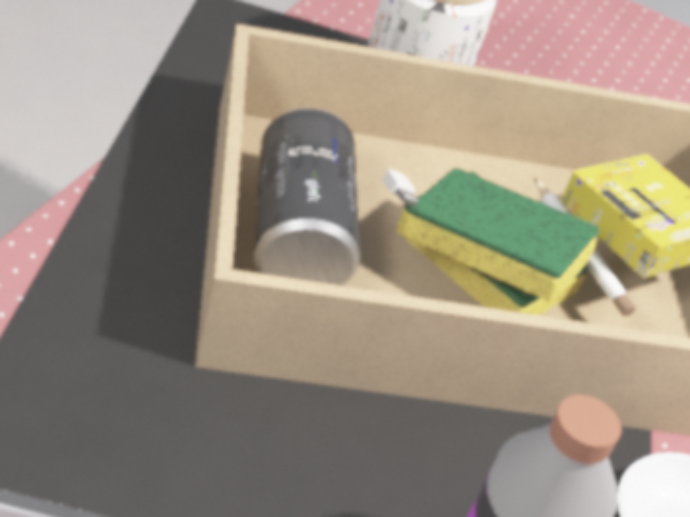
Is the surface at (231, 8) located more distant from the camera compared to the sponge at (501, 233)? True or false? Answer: True.
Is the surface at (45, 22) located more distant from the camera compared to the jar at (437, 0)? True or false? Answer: True.
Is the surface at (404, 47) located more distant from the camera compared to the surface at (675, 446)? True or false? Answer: True.
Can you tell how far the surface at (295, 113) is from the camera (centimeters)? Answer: Roughly 86.1 centimetres from the viewpoint.
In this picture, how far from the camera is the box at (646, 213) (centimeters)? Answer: Estimated at 85.3 centimetres.
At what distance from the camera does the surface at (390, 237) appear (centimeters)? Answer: Somewhere near 88.7 centimetres.
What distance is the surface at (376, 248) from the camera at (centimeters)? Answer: That's 87.6 centimetres.
